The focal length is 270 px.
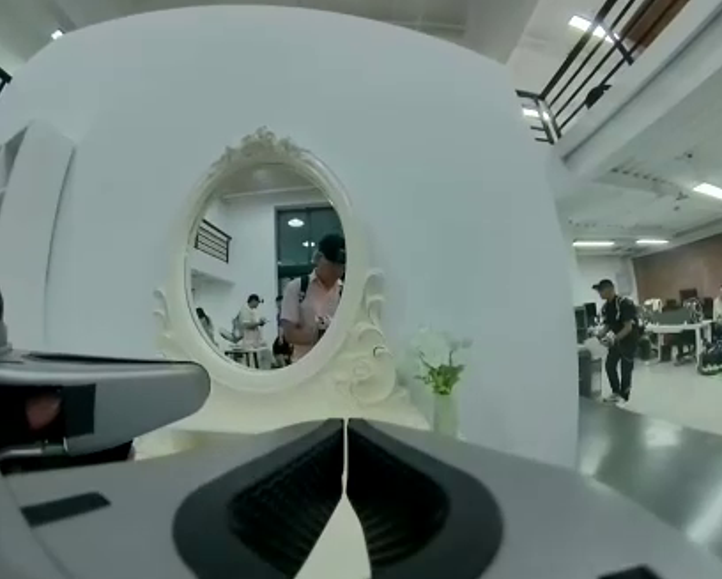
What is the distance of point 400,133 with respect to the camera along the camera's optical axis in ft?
2.352

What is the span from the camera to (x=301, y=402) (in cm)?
59.3

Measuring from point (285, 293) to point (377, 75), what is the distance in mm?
780

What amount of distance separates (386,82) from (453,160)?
0.360 m

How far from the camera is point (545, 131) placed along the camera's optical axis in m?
2.522

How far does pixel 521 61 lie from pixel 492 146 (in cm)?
471.3

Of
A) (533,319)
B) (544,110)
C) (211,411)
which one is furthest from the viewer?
(544,110)

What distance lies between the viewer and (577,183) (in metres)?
2.391

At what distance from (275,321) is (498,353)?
0.586 m

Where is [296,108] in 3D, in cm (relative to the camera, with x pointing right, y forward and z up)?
(-19.3, 70.7, 55.7)

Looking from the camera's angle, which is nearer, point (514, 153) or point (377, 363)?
point (377, 363)

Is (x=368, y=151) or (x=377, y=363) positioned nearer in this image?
(x=377, y=363)

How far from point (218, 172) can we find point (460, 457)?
0.806 meters

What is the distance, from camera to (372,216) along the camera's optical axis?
26.50 inches

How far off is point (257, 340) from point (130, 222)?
57.4 cm

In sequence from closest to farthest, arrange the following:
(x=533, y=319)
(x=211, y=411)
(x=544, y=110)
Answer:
(x=211, y=411) < (x=533, y=319) < (x=544, y=110)

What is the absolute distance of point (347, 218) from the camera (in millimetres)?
643

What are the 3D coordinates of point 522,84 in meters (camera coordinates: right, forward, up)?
(2.623, 3.241, 3.218)

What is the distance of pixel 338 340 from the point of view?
599 mm

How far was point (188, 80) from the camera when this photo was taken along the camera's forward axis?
2.403ft

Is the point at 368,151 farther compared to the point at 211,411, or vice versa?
the point at 368,151

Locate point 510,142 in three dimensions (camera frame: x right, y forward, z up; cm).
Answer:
(49.8, 75.0, 47.7)

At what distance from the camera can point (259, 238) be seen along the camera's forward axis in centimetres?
69.0
